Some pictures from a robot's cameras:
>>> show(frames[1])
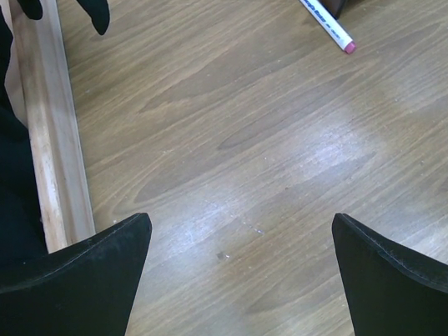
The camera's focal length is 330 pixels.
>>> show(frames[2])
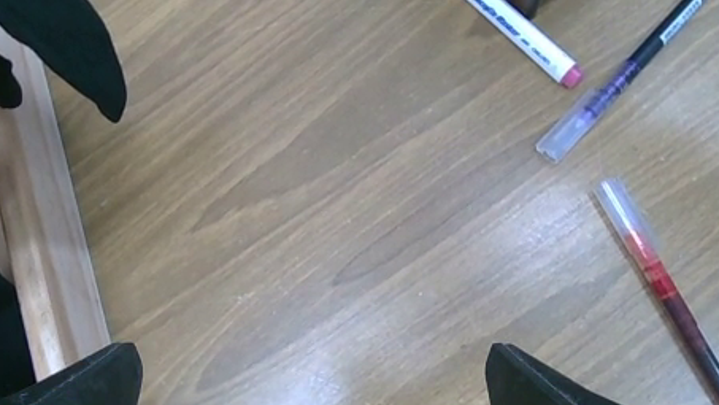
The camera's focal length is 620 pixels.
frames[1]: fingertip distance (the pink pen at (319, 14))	26.9 cm
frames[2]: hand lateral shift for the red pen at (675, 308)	Right 17.3 cm
